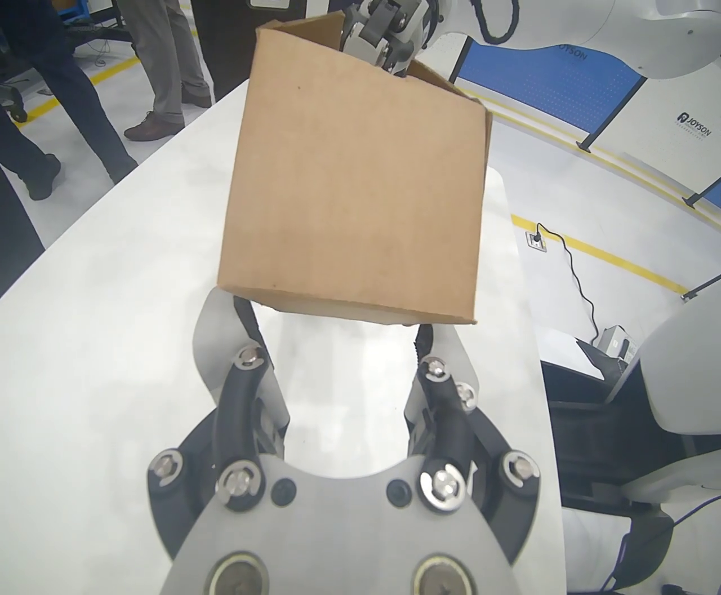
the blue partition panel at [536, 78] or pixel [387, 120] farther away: the blue partition panel at [536, 78]
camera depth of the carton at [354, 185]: 85 mm
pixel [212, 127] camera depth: 434 mm
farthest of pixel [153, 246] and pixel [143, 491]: pixel [153, 246]
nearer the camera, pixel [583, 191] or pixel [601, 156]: pixel [583, 191]
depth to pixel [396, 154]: 88 mm
